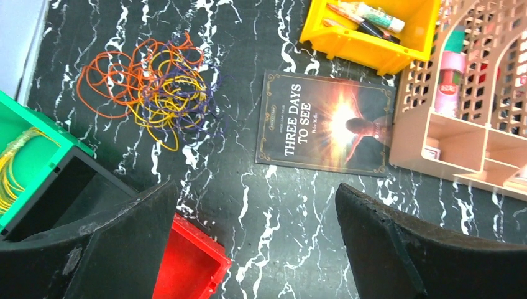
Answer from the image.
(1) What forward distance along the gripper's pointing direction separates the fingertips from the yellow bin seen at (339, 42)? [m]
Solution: 0.291
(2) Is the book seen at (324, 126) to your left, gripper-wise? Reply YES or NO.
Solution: NO
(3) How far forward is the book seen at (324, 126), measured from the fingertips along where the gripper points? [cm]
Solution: 21.8
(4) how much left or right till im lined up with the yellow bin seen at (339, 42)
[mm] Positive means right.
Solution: +120
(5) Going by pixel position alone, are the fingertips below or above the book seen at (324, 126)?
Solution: below
